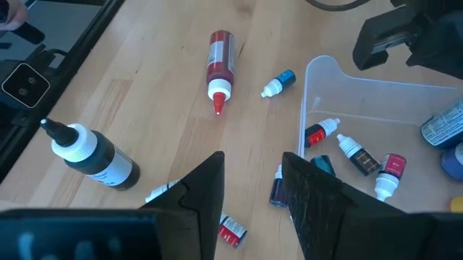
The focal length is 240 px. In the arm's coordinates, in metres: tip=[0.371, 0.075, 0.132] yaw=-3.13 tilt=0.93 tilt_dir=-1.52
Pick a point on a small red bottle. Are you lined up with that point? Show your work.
Small red bottle: at (221, 61)
Going straight down, the gripper lands at: (250, 227)
Gap right in the image ≈ -0.029 m
Gap up in the image ≈ 0.182 m
Image right, in the arm's axes = (cos(yaw), sin(yaw)) = (cos(-3.13), sin(-3.13)) = (-1.000, -0.012)
Image up, in the arm's axes = (-sin(yaw), cos(yaw)) = (0.012, -1.000)
Move = gap right × image right + gap up × image up = -0.029 × (-1.000, -0.012) + 0.182 × (0.012, -1.000) = (0.031, -0.182) m
New position = tip + move = (0.371, 0.075) + (0.031, -0.182) = (0.402, -0.107) m
Distance to move = √(0.031² + (-0.182)²) = 0.185 m
Lined up (within 0.02 m)? 0.185 ≥ 0.02, so no
